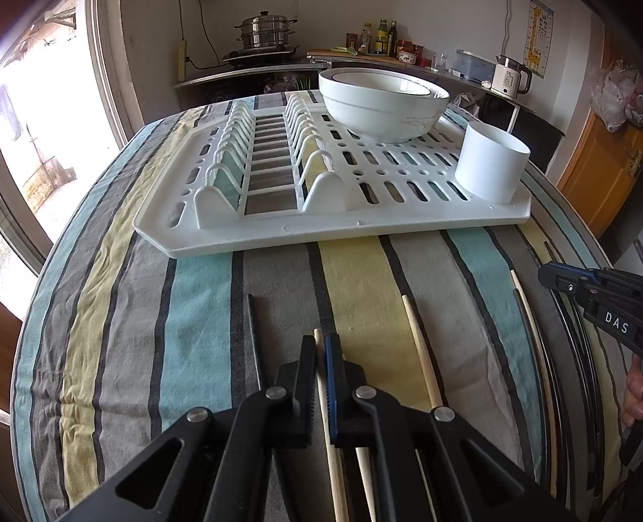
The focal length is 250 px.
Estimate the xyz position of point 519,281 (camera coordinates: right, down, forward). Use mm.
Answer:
(155, 13, 154)

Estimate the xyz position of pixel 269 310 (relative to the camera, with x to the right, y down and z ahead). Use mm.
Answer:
(-29, 28, 139)

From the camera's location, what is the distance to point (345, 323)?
0.444 feet

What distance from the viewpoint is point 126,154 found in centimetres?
30.7

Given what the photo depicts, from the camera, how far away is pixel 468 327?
0.132 m

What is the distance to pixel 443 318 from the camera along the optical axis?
0.137 metres

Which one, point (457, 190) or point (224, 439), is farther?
point (457, 190)

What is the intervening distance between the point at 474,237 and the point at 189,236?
218 millimetres

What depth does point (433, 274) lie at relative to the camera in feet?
0.515

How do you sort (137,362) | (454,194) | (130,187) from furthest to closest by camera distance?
1. (130,187)
2. (454,194)
3. (137,362)

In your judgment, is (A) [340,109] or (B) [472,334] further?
(A) [340,109]

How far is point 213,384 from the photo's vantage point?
11.1 cm

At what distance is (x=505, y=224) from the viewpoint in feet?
0.582

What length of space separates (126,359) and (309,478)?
0.412ft

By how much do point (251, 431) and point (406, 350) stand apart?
9.4cm

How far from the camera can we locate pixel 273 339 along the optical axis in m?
0.128

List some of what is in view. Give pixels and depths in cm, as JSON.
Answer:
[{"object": "black chopstick", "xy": [253, 336], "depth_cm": 12.9}, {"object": "cup", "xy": [490, 167], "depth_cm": 17.4}, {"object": "wooden chopstick", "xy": [334, 464], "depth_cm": 8.8}, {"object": "white dish rack", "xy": [364, 231], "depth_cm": 16.4}]

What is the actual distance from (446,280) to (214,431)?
0.155m
